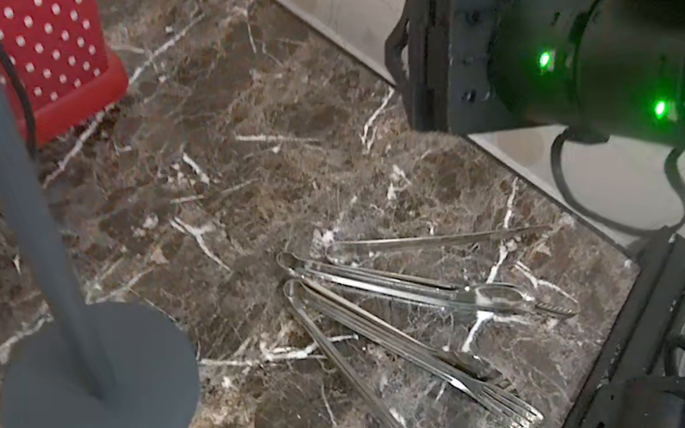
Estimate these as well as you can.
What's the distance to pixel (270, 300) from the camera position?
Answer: I'd say 19.8 in.
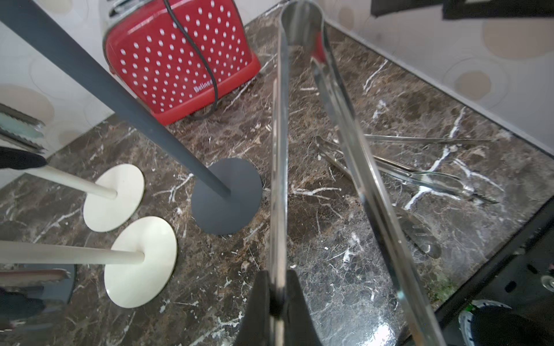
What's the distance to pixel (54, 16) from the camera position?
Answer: I'd say 15.4 in.
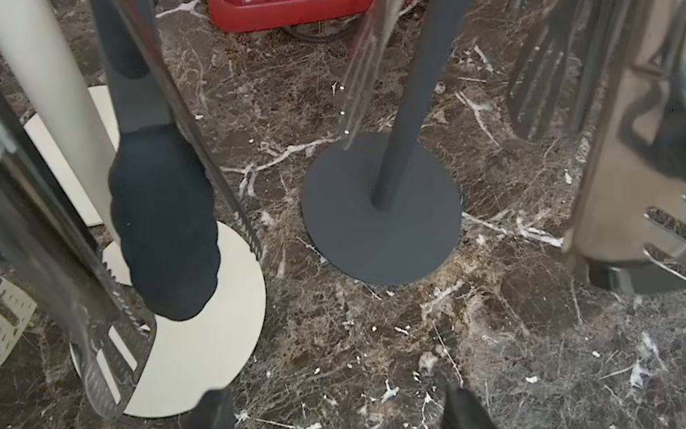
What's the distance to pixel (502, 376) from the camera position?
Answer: I'd say 14.9 in.
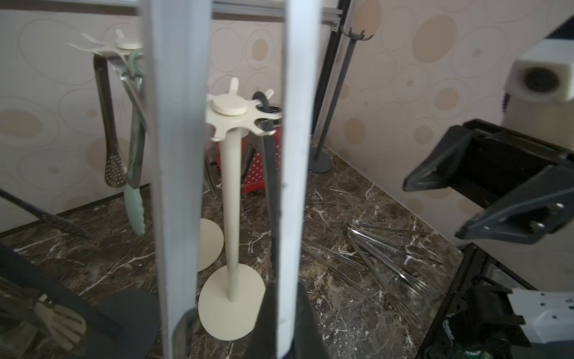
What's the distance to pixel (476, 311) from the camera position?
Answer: I'd say 14.8 in.
